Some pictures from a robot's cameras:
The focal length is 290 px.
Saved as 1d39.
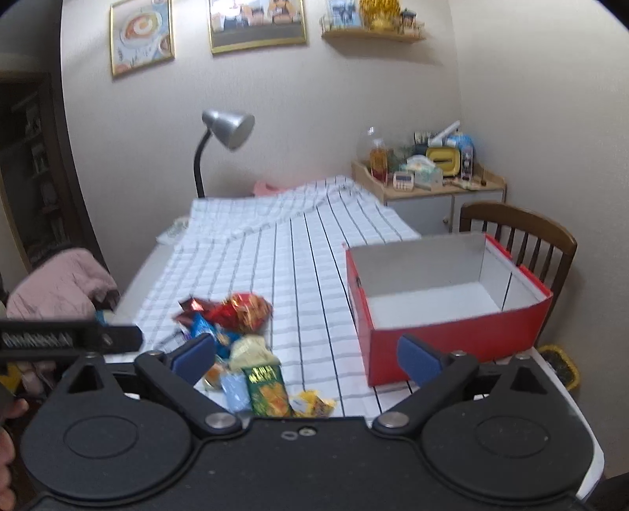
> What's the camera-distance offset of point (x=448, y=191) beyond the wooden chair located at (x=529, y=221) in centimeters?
24.5 centimeters
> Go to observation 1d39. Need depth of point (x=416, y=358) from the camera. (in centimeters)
10.8 centimeters
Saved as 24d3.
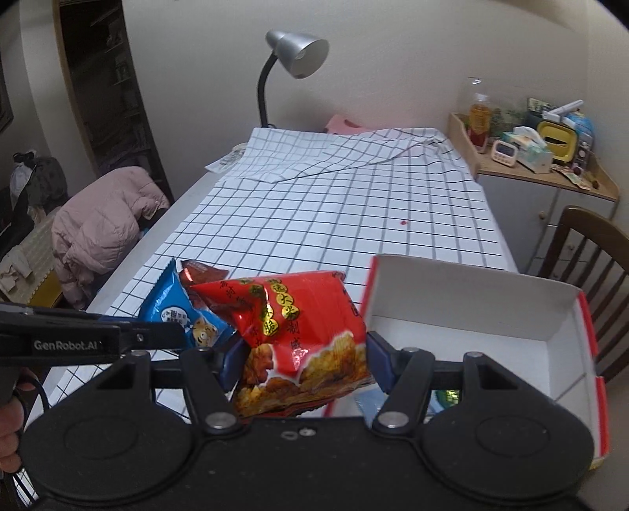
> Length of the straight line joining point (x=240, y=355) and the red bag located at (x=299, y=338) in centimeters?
2.6 centimeters
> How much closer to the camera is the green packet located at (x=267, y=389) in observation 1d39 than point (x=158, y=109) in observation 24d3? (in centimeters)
70.9 centimeters
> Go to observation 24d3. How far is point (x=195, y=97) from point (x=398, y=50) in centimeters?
81.6 centimeters
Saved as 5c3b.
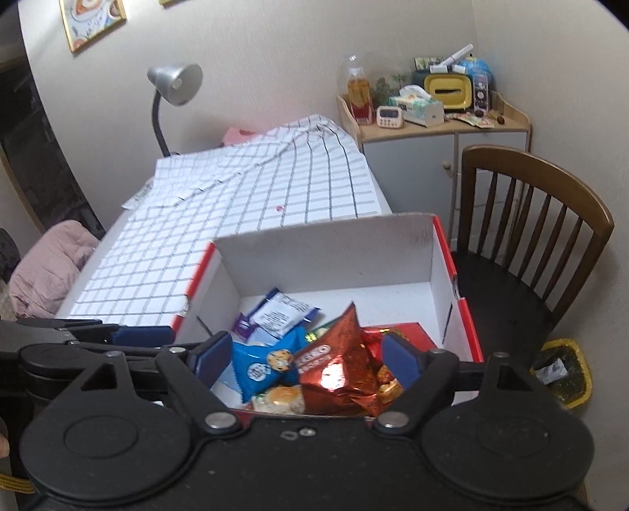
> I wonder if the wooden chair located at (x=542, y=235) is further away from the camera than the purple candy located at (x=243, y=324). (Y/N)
Y
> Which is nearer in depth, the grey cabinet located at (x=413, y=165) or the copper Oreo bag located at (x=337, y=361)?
the copper Oreo bag
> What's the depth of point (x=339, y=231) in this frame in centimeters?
34.1 centimeters
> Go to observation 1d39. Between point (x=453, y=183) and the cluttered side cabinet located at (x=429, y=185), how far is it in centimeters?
14.7 centimeters
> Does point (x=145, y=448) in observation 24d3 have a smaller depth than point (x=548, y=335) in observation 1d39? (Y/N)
Y
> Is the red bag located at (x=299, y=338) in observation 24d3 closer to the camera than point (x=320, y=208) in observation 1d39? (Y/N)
Y
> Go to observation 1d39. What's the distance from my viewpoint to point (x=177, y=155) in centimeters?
109.7 centimeters
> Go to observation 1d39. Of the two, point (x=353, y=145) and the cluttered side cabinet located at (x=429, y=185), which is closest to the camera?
the cluttered side cabinet located at (x=429, y=185)
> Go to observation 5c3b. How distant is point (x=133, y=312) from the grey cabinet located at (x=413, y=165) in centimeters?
80.9 centimeters
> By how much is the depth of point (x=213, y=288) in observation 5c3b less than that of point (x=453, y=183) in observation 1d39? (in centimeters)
71.3 centimeters
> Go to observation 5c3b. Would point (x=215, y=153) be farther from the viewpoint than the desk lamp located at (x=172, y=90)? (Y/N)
Y
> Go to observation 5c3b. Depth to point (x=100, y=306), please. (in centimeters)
50.3 centimeters
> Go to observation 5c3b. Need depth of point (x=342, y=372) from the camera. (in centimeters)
21.0 centimeters
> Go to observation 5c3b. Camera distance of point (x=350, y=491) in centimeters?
3.8 centimeters
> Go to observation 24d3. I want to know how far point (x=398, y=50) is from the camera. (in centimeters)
75.7 centimeters
